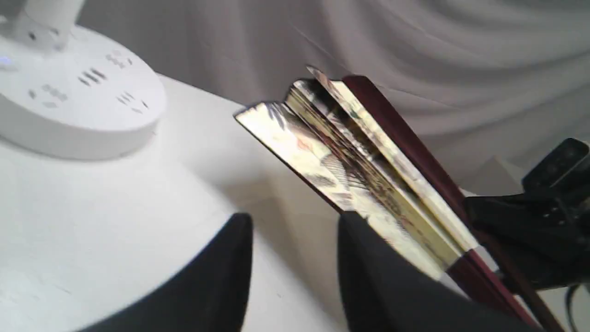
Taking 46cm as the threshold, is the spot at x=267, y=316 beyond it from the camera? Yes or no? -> no
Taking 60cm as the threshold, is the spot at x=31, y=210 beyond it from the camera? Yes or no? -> no
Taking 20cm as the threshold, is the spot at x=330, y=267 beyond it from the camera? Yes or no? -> yes
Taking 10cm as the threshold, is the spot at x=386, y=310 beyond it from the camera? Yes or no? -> no
